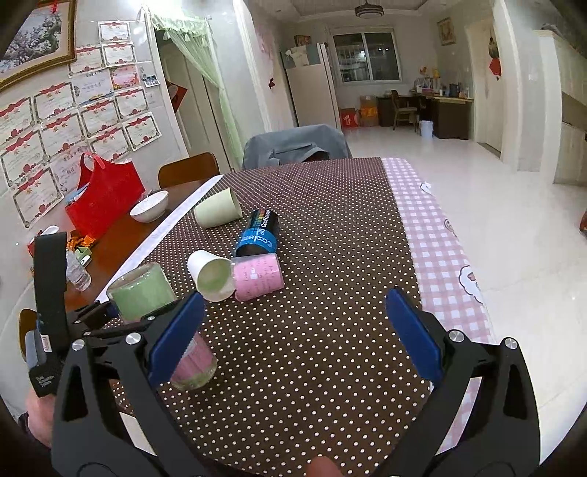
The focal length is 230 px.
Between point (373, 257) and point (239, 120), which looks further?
point (239, 120)

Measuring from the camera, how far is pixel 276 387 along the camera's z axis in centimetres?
21.0

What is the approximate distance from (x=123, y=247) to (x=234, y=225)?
0.42 metres

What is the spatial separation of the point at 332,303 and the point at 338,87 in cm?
498.1

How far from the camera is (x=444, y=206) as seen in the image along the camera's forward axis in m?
1.53

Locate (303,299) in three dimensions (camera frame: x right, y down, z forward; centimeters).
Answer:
(1.3, 10.5, 31.3)

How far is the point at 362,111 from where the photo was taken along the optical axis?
4100 millimetres

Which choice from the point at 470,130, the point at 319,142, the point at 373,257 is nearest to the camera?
the point at 373,257

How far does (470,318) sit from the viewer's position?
21.2 cm

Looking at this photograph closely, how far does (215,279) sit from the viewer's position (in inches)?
13.53

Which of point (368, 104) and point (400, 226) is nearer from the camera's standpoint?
point (400, 226)

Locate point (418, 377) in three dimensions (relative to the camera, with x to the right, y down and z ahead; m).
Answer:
(0.136, 0.166, 0.179)

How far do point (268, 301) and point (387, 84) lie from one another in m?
5.08

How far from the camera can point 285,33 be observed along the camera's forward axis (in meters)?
3.19

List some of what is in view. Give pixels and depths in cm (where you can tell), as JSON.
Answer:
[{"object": "dotted brown cloth", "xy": [330, 257], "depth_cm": 37.4}, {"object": "wooden table", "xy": [110, 253], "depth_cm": 56.3}, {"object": "white bowl", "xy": [148, 207]}, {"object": "pale green cup", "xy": [216, 210], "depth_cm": 50.4}]

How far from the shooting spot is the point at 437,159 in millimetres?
2268

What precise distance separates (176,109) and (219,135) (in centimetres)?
59.8

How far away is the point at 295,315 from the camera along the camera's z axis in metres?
0.29
